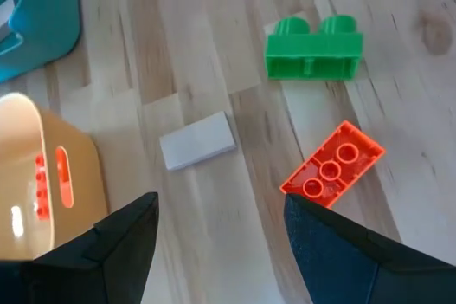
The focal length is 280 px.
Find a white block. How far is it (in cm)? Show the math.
Position in the image: (203, 139)
Opposite edges: (163, 154), (229, 129)
Size in pixels = √((229 - 163)² + (154 - 129)²) = 71 px
Actual size ≈ 5.9 cm
Distance from the camera = focal length · actual size / size in pixels = 280 · 5.9 / 71 = 23.3 cm
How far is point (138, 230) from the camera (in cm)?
8.0
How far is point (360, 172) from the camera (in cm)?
18.0
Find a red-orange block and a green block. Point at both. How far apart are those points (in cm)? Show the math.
Red-orange block: at (350, 152), depth ≈ 18.6 cm
Green block: at (305, 55), depth ≈ 19.4 cm
Gap across the image ≈ 7.2 cm
Depth gap = 19.4 - 18.6 = 0.8 cm
Straight-line distance = √(gap across the image² + depth gap²) = √(7.2² + 0.8²) = 7.2 cm
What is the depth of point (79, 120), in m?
0.29
